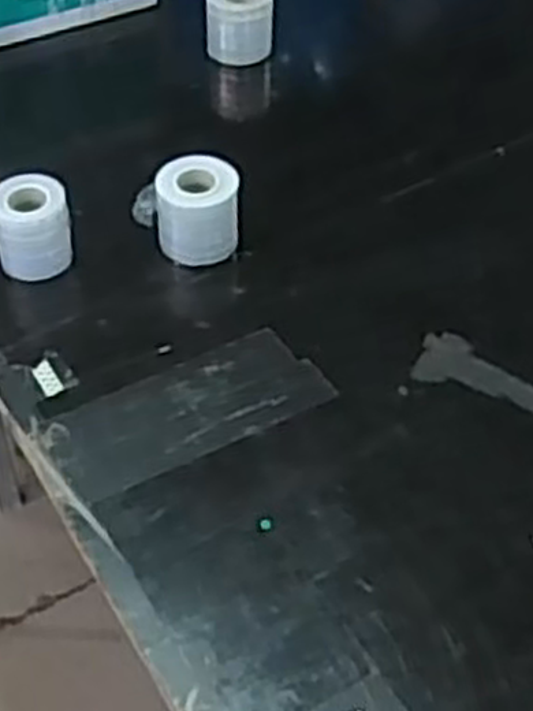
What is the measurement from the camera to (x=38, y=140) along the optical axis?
39.58 inches

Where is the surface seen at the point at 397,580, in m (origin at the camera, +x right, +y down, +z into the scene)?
(0.082, 0.142, 0.688)

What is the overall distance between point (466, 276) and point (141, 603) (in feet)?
1.275

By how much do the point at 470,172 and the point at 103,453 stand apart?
440 millimetres

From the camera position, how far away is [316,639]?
2.159ft

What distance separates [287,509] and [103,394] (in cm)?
16.4

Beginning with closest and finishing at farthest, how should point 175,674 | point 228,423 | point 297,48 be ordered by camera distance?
point 175,674, point 228,423, point 297,48

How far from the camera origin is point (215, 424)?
2.513 ft

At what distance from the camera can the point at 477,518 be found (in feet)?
2.362

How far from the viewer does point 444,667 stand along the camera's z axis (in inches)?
25.37

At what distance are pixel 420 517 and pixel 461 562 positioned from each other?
0.139 feet

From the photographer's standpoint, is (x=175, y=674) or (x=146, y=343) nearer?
(x=175, y=674)

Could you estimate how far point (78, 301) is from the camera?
88.9cm

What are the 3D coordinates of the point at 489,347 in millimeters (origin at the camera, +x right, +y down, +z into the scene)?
(169, -6, 826)

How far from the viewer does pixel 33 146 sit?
3.281ft

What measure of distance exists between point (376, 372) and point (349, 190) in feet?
0.718

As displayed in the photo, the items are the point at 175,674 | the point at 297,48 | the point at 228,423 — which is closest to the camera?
the point at 175,674

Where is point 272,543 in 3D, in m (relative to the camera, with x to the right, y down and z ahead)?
(0.003, 0.124, 0.707)

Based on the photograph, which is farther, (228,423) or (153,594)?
(228,423)

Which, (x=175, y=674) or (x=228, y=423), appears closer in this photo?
(x=175, y=674)

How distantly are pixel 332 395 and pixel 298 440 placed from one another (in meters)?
0.048

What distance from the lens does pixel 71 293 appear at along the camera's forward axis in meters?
0.891

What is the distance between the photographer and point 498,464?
75.2cm
